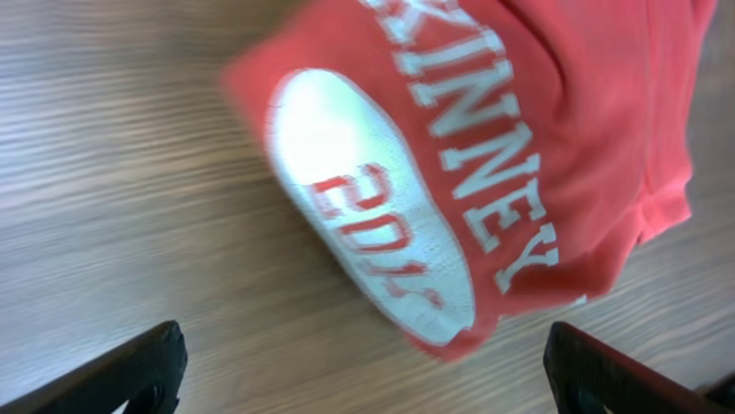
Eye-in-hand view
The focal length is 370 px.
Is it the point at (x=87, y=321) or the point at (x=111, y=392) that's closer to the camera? the point at (x=111, y=392)
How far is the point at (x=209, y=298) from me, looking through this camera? around 7.0in
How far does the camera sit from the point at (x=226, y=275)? around 7.0in
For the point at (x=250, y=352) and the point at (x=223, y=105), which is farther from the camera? the point at (x=250, y=352)
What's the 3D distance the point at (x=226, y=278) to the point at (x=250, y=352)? around 1.7in
